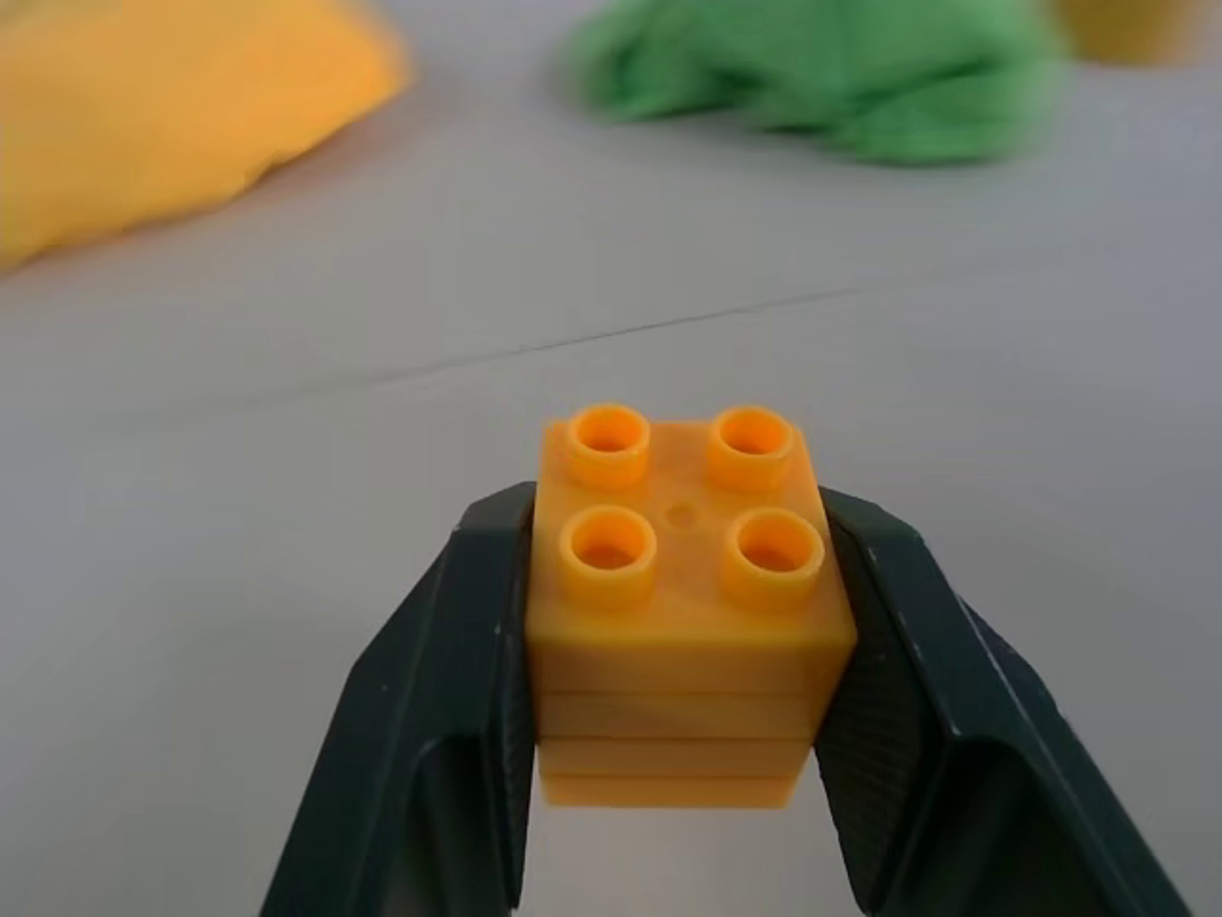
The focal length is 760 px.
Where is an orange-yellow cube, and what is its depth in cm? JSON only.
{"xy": [688, 595], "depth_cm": 7.3}
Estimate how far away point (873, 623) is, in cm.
6.8
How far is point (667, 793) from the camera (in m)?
0.086
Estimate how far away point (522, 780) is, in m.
0.067
